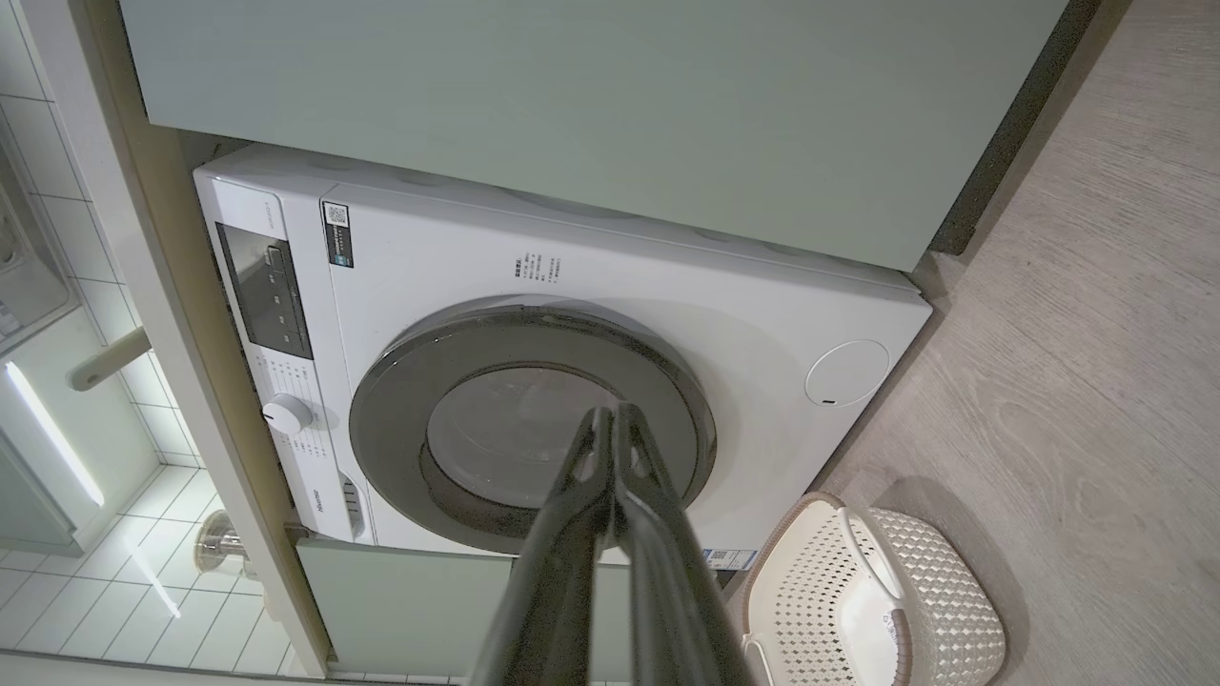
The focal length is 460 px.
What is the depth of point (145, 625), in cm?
104.4
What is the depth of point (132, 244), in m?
0.453
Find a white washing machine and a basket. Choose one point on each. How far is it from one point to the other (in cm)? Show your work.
White washing machine: pixel (459, 311), depth ≈ 52.0 cm
Basket: pixel (870, 613), depth ≈ 61.7 cm
Difference in the image plane ≈ 65.9 cm
Depth difference = 61.7 - 52.0 = 9.7 cm
Total distance = √(difference in the image plane² + depth difference²) = √(65.9² + 9.7²) = 66.6 cm
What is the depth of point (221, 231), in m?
0.487
